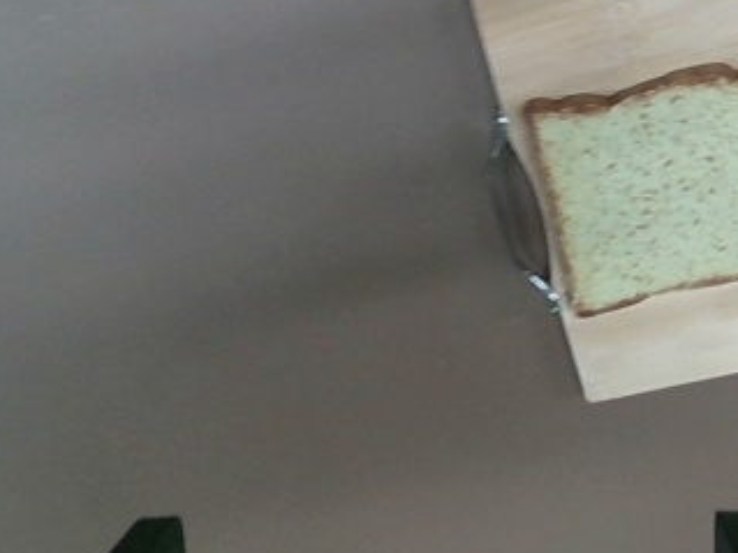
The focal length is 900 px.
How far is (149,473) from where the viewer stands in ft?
1.95

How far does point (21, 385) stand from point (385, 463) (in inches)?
8.77

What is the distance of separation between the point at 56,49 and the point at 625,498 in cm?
40.5

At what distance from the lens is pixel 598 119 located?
16.46 inches

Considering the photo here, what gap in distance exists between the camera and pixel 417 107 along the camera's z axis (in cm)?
45.5

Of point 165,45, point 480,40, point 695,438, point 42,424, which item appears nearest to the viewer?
point 480,40

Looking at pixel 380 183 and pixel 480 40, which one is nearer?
pixel 480 40

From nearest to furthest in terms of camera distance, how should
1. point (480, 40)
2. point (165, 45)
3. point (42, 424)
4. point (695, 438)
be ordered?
point (480, 40), point (165, 45), point (695, 438), point (42, 424)

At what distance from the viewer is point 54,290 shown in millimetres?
545

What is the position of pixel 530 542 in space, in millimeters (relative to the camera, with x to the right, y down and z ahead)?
(102, 165, 562)

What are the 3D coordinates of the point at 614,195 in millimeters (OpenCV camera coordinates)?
(124, -41, 438)

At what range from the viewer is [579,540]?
554mm

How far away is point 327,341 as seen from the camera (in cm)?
52.6

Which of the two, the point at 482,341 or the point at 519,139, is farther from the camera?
the point at 482,341

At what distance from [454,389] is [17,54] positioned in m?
0.29

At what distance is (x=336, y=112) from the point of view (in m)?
0.46

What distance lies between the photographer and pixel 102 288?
53.8 centimetres

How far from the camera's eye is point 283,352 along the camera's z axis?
21.04 inches

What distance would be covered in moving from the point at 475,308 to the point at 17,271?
261 mm

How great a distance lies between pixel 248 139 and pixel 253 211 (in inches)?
1.60

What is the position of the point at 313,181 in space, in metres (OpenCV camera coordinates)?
(-0.028, -0.051, 0.484)

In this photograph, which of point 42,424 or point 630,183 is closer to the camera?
point 630,183

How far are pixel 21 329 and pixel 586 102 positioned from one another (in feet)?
1.16
